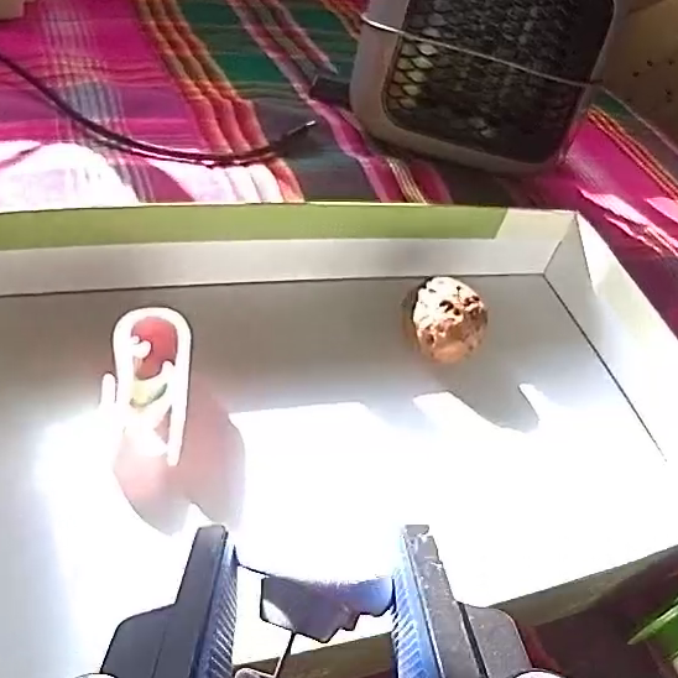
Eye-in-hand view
How much is the distance from the box located at (x=574, y=450) to the walnut located at (x=444, y=311) (mm)? Number only.
67
Width across the walnut located at (x=444, y=311), please. Measure in mm. Number only.
27
How far off is the box located at (x=574, y=450) from whoever took this picture (mm)? Number only.
251
